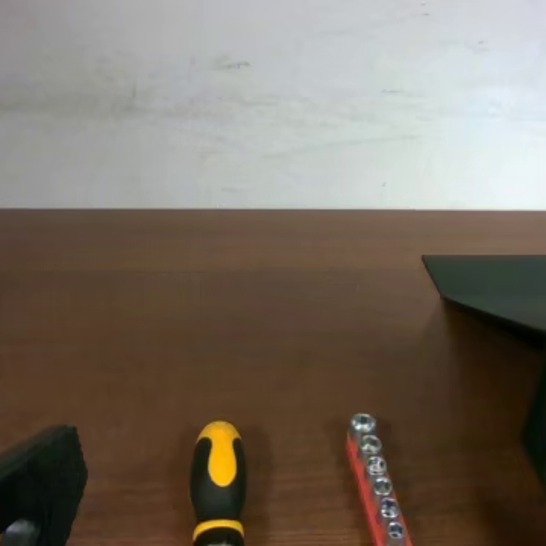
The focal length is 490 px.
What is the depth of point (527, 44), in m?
0.548
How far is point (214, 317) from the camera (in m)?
0.418
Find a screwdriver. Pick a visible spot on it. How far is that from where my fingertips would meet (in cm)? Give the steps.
Where the fingertips would meet: pixel (315, 448), depth ≈ 9.5 cm
Screwdriver: pixel (219, 475), depth ≈ 25.0 cm
Forward = object depth − fingertip depth = 25.0 − 9.5 = 15.5 cm
Right of the fingertips ≈ -5.1 cm
Down from the fingertips ≈ 6.9 cm
Straight-line distance = √(forward² + right² + down²) = √(15.5² + (-5.1)² + 6.9²) = 17.7 cm
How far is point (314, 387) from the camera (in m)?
0.351
